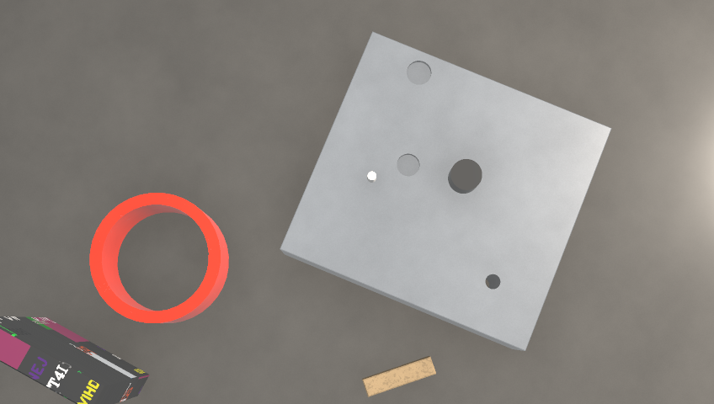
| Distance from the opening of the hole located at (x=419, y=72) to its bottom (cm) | 0.4 centimetres |
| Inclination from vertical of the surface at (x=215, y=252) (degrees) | 90 degrees |
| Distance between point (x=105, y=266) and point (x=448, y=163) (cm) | 25.7 centimetres |
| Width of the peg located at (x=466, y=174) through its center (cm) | 2.2 centimetres |
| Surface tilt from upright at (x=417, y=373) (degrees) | 90 degrees |
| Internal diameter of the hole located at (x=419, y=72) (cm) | 1.8 centimetres |
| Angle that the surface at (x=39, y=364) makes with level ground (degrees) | 0 degrees |
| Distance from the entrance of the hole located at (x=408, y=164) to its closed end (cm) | 0.4 centimetres |
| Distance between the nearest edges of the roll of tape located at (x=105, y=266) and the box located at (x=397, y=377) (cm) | 12.5 centimetres |
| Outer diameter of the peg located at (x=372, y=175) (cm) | 0.6 centimetres |
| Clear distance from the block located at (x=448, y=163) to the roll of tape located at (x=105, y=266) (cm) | 4.3 centimetres |
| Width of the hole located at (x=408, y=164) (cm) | 1.6 centimetres |
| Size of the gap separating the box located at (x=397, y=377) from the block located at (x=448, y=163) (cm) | 2.9 centimetres |
